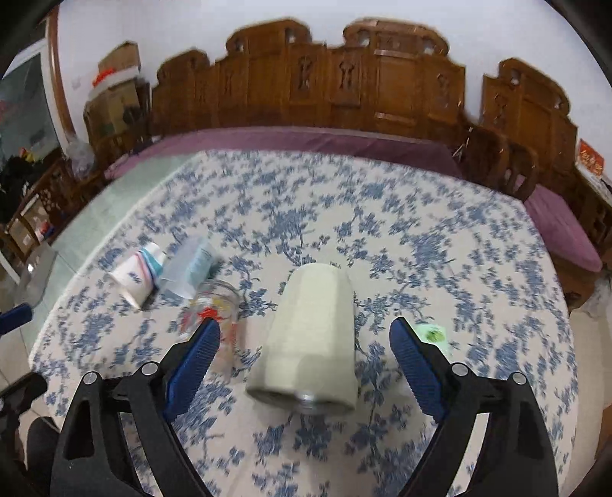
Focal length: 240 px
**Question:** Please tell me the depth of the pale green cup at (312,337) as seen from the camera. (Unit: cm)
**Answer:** ~16.9 cm

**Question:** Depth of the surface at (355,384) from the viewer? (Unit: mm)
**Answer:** ~158 mm

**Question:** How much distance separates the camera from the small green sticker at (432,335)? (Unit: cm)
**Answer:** ~19.3 cm

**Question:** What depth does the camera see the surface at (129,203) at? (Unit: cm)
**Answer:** ~51.6 cm

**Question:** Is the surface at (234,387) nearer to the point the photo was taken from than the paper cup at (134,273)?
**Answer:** yes

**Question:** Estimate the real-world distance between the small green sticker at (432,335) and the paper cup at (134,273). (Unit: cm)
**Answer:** ~36.9 cm

